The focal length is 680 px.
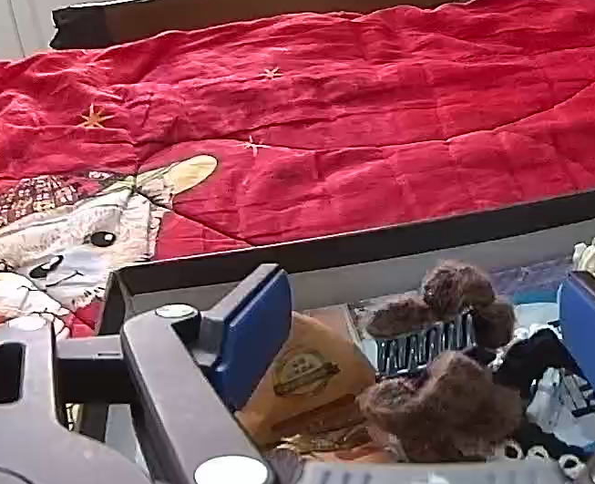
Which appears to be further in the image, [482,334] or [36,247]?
[36,247]

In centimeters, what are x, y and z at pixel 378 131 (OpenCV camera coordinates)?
(4.9, -6.8, 41.0)

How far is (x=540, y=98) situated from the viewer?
0.413 metres

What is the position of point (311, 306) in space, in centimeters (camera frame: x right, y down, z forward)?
(0.5, 2.7, 28.5)

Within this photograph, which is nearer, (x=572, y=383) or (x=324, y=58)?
(x=572, y=383)

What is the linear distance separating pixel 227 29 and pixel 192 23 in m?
0.195

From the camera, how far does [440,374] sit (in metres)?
0.188

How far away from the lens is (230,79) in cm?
48.9

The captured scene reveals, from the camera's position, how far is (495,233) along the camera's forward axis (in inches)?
10.86

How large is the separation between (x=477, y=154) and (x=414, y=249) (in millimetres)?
118

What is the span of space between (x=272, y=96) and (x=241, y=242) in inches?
5.91

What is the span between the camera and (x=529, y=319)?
0.261 m

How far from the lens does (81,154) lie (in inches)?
17.20

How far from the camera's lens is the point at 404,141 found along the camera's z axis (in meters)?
0.399

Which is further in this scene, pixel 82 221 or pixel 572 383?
pixel 82 221

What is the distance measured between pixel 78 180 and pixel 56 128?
0.072m

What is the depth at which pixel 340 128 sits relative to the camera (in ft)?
1.378
